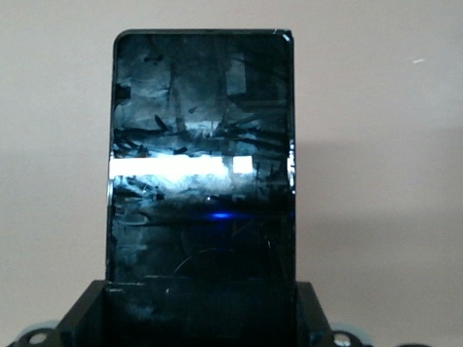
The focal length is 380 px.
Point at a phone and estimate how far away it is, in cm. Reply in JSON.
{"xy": [200, 247], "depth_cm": 13.8}
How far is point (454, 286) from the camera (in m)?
0.386
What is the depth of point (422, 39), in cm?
38.0
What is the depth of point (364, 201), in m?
0.383
